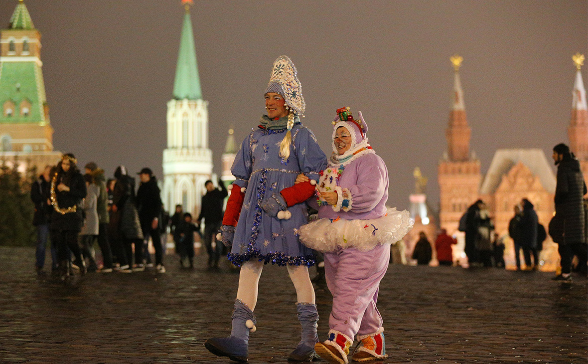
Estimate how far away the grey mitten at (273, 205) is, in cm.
606.2
